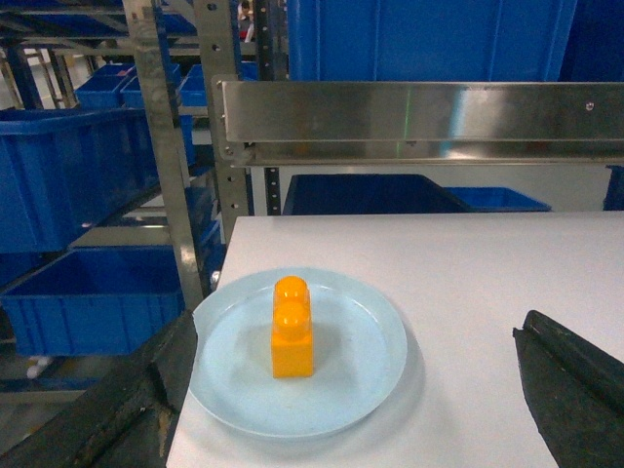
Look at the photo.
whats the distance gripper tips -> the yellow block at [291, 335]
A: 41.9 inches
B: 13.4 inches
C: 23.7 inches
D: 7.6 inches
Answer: D
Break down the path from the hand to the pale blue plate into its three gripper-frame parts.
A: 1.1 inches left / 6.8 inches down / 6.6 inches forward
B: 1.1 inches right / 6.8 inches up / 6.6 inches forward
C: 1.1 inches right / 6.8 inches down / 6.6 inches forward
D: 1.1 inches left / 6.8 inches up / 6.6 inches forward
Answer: C
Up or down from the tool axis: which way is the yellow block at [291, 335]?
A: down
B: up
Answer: A
